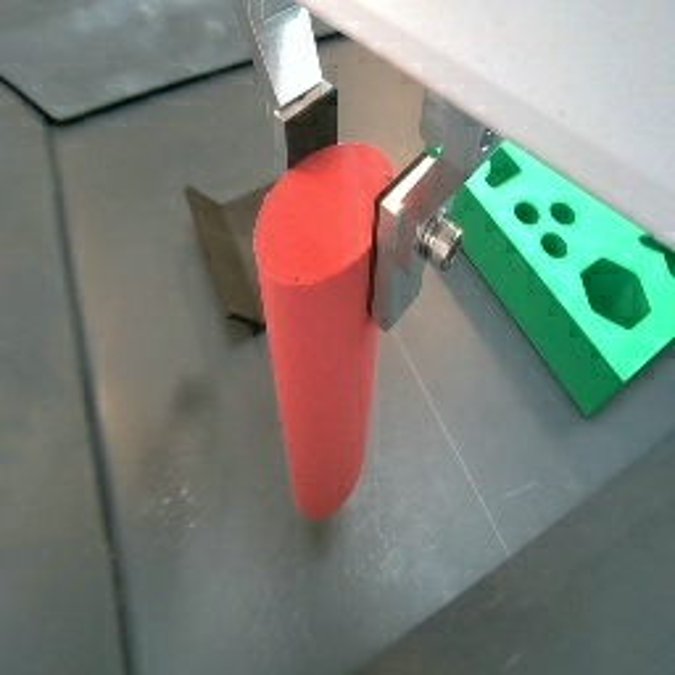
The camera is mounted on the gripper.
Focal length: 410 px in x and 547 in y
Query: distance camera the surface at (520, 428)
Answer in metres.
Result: 0.326m.
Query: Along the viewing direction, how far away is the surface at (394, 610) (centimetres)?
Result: 27.3cm.
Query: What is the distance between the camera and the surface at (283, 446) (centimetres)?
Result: 31.8cm.
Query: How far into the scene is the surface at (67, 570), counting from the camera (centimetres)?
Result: 25.5cm.
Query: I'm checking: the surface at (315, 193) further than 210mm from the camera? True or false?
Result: False.
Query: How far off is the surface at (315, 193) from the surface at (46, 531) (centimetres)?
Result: 25.2cm.
